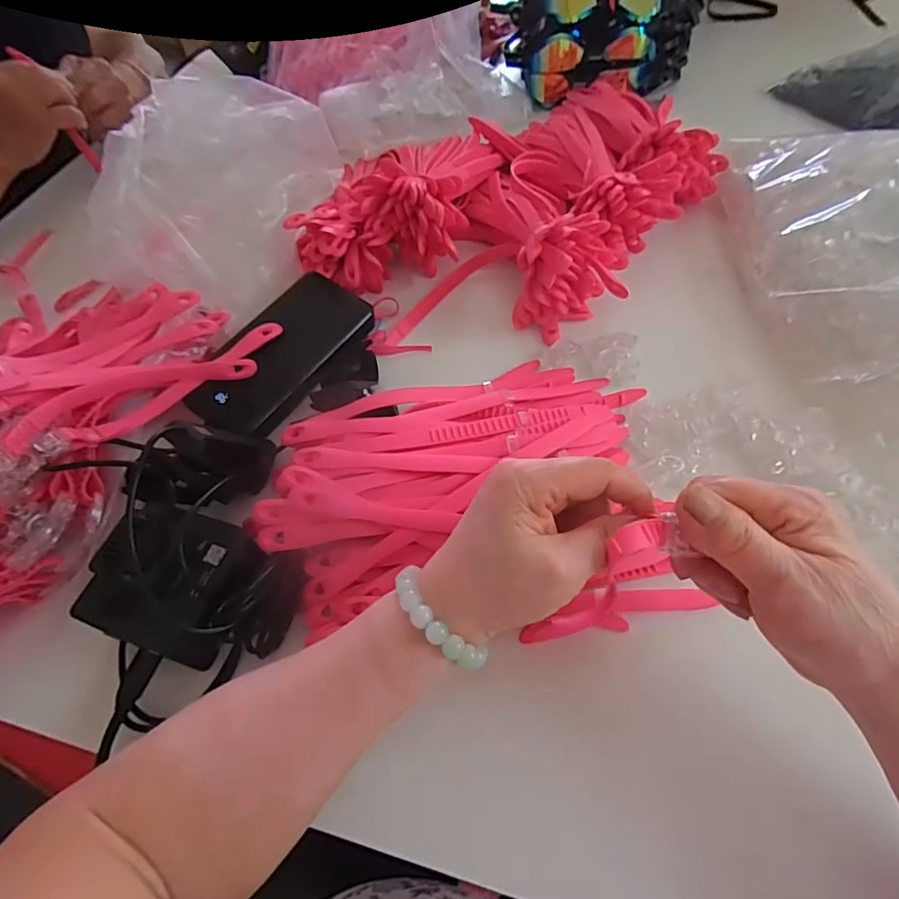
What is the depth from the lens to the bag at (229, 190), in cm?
45.7
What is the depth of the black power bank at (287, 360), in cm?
41.3
